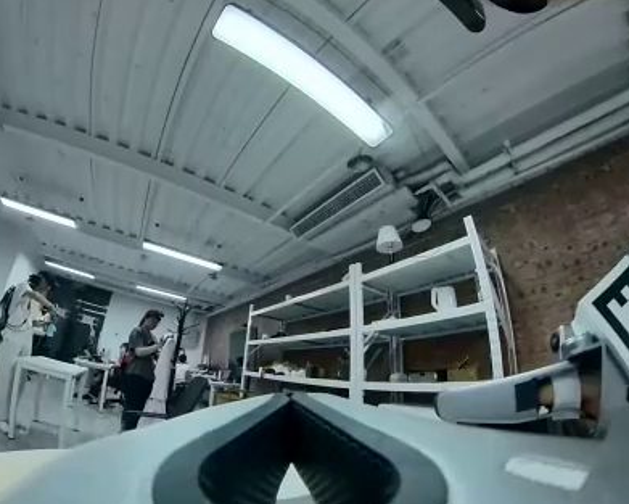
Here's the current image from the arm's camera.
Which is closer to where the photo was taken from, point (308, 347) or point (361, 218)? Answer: Point (308, 347) and point (361, 218) differ in depth, and the closer of them is point (361, 218).
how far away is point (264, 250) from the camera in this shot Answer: The depth of point (264, 250) is 13.0 ft.
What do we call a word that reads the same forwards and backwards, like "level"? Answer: A word that reads the same in both directions is called a palindrome.
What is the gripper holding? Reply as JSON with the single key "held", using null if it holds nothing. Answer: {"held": null}
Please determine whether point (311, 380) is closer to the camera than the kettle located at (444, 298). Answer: Nope
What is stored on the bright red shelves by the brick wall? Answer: The shelves by the brick wall are white, not red, and they hold a few things such as a white jug-like object and some boxes.
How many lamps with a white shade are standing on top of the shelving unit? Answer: Just one
